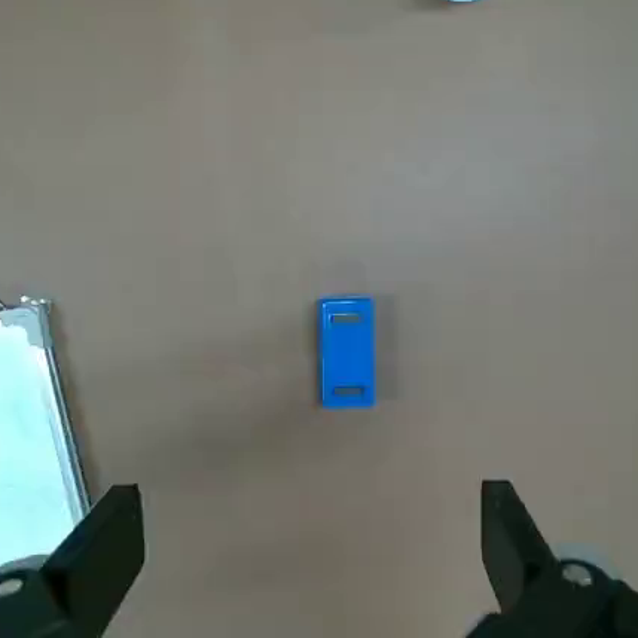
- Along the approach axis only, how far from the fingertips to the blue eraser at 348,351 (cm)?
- 40.4 cm
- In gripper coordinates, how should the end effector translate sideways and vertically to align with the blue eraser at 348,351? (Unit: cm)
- 0.7 cm to the right and 5.9 cm down
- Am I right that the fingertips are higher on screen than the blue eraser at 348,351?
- no
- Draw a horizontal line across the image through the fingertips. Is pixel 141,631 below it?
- yes
